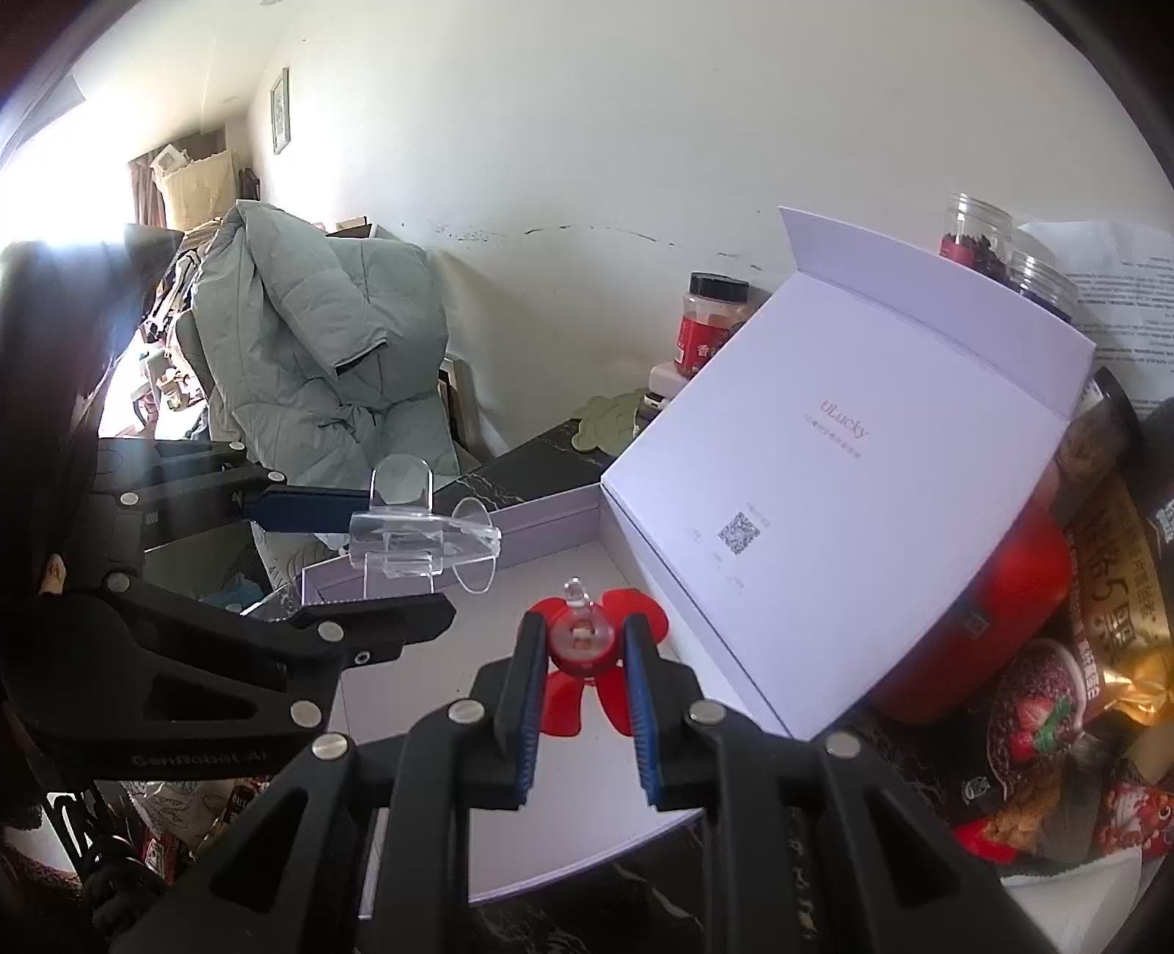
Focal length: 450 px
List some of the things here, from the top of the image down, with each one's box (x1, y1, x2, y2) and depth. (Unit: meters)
- grey jacket: [194, 200, 458, 489]; 0.614 m
- white cardboard box: [331, 211, 1093, 900]; 0.220 m
- clear plastic jar: [674, 272, 753, 377]; 0.384 m

